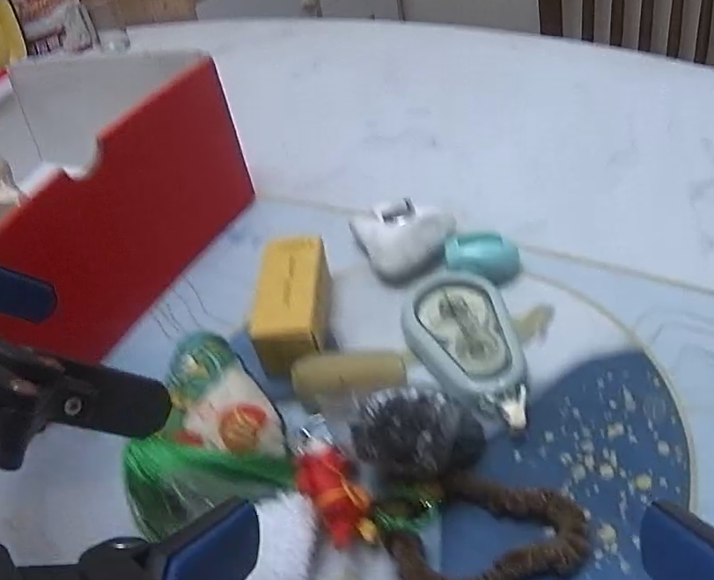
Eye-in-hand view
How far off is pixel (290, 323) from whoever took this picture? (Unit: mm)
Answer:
approximately 305 millimeters
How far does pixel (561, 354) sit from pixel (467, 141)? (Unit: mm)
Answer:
approximately 206 millimeters
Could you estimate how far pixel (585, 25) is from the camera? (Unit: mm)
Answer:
approximately 1084 millimeters
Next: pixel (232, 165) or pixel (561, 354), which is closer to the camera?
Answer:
pixel (561, 354)
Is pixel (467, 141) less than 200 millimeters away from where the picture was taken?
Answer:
no
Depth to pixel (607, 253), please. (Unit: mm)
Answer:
approximately 348 millimeters
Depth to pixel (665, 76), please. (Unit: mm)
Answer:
approximately 493 millimeters
